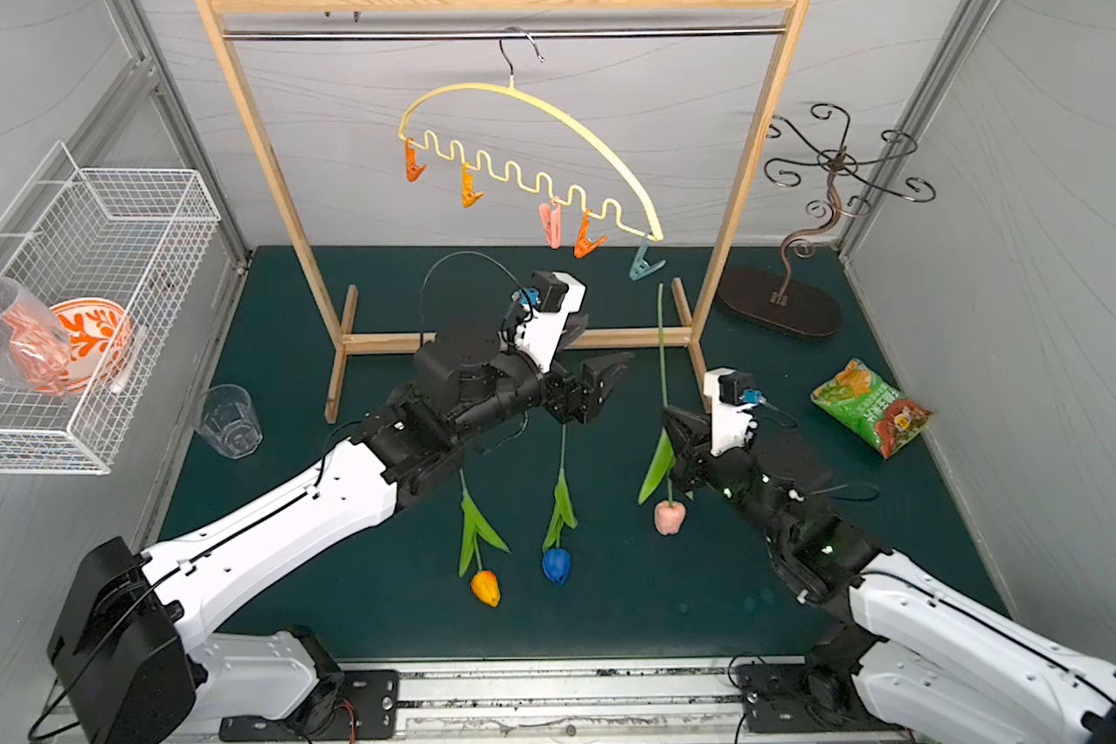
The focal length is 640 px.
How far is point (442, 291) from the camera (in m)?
1.175
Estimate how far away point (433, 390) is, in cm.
53.1
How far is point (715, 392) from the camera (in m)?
0.704
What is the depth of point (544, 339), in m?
0.610
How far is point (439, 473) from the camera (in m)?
0.554
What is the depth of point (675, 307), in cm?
116.2
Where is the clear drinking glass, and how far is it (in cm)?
(228, 423), 99.2 cm
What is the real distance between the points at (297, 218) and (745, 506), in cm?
65.8
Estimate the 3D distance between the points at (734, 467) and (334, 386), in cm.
62.0
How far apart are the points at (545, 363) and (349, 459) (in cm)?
20.0
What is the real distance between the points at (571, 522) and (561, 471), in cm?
10.1
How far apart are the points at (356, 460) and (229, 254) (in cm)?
87.0
